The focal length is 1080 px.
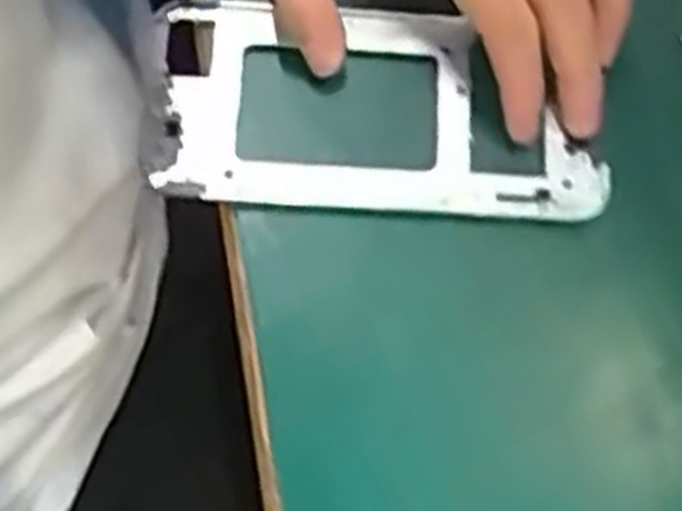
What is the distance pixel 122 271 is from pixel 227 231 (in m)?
0.125

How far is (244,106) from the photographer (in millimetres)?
375

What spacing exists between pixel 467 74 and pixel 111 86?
183 mm

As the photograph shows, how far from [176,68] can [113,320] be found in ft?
0.448

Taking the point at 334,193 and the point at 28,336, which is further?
the point at 28,336

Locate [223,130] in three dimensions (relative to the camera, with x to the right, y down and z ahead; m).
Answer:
(-0.040, -0.043, 0.371)

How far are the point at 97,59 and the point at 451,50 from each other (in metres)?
0.182

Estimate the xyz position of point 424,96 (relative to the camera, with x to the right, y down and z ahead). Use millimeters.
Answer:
(29, -56, 381)

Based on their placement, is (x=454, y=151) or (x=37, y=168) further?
(x=37, y=168)

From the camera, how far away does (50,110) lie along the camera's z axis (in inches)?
17.38

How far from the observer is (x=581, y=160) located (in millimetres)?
371

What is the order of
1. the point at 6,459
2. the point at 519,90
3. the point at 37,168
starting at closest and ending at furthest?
the point at 519,90, the point at 37,168, the point at 6,459

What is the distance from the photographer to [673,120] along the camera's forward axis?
1.302 ft

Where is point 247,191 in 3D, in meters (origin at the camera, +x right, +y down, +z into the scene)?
(-0.032, -0.022, 0.365)

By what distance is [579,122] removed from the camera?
372mm

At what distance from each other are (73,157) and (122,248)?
0.053 meters

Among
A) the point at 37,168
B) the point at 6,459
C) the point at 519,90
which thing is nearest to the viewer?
the point at 519,90

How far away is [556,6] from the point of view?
1.173 feet

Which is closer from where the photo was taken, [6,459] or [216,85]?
[216,85]

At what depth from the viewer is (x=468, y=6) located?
0.362m

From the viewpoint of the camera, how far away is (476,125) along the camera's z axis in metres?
0.378

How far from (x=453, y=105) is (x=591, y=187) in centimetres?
5.6

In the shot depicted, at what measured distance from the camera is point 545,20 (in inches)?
14.13
